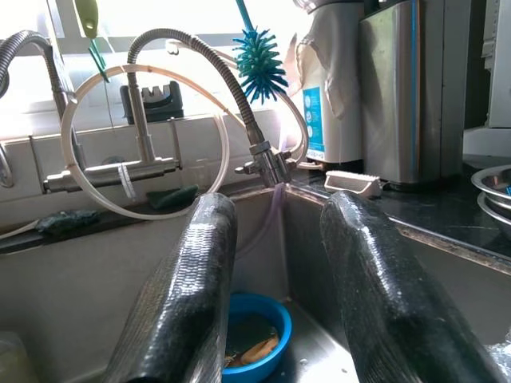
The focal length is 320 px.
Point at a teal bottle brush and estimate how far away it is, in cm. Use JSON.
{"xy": [258, 64], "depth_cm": 38.2}
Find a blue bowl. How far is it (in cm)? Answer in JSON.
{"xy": [243, 303], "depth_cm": 53.6}
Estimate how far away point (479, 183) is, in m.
0.261
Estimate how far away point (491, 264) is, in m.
0.245
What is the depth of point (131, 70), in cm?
44.4
